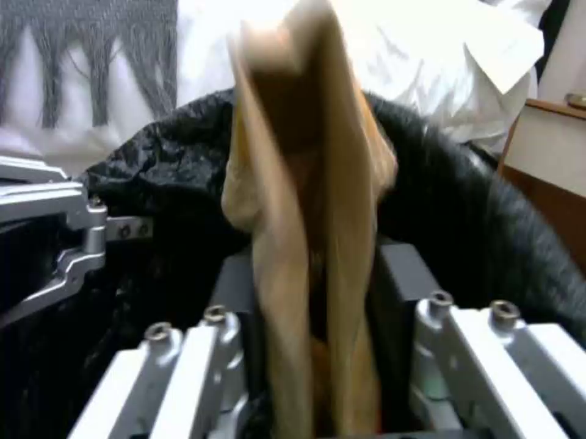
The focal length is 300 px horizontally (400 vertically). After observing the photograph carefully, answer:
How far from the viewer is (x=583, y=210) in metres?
0.988

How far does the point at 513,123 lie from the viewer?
36.22 inches

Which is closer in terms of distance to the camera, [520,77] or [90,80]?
[90,80]

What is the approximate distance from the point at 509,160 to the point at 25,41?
45.81 inches

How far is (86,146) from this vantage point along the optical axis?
41.0cm

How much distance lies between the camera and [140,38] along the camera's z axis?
0.395m

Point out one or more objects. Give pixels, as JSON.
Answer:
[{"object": "brown paper bag", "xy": [306, 232]}]

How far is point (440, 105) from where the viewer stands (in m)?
0.748

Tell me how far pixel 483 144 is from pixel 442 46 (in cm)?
32.6

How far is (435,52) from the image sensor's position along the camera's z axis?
72.0 centimetres

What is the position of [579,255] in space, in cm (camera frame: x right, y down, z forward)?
(95.7, 10.1, 99.5)

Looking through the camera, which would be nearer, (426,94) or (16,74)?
(16,74)

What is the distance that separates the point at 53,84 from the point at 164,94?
12.7 cm

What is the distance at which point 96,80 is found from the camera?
0.386 m

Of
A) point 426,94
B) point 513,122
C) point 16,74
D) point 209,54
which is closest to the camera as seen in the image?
point 16,74

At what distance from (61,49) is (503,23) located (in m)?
0.935

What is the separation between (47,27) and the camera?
351mm

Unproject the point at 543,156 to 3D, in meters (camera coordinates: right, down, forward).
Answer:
(0.731, -0.128, 0.869)
